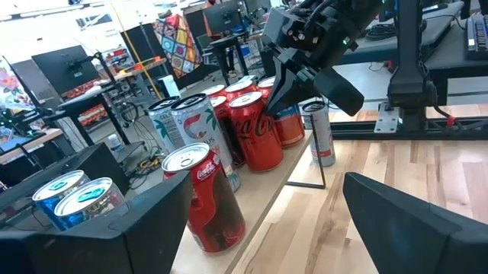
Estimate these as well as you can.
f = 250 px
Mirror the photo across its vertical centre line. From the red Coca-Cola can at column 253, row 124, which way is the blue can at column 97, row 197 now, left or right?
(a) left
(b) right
(b)
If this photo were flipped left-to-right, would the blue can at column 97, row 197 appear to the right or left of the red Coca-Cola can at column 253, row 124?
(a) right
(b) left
(a)
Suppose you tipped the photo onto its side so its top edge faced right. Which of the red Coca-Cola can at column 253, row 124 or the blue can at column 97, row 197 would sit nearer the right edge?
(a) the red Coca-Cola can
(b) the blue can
(a)
